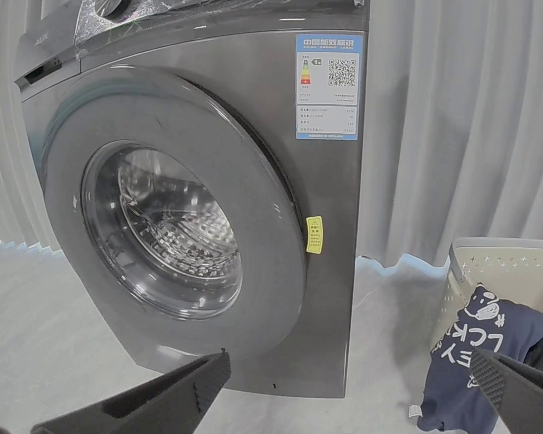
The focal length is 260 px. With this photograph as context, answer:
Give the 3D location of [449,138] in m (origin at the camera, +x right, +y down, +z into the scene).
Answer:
(0.573, -0.274, 0.699)

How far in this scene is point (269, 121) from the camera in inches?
10.95

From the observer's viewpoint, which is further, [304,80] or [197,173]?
[197,173]

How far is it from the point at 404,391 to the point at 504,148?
0.847m

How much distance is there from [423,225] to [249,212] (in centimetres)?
85.1

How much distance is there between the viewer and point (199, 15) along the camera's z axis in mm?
241

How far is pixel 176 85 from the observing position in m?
0.249

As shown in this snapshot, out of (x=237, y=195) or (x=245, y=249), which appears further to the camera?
(x=245, y=249)

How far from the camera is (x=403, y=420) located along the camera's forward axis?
44.2 cm

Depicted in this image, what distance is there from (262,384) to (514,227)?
3.581 feet

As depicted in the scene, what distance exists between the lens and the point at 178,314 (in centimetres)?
46.8

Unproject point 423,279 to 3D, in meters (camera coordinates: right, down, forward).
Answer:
(0.580, 0.247, 0.864)

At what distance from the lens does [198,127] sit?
0.263 meters

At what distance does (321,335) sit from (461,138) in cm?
74.3

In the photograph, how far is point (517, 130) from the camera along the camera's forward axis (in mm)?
566

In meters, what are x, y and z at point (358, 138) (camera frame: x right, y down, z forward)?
(0.090, -0.087, 0.260)

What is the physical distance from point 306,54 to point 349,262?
259 millimetres

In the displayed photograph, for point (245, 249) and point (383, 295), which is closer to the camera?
point (245, 249)

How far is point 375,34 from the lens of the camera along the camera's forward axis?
0.652 m

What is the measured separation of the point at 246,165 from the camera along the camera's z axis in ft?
0.851

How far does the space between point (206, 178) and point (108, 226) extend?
292mm

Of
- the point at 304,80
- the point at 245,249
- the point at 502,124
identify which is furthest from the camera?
the point at 502,124

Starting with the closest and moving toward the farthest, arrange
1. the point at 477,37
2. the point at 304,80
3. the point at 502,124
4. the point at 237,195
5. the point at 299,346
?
1. the point at 304,80
2. the point at 237,195
3. the point at 299,346
4. the point at 477,37
5. the point at 502,124
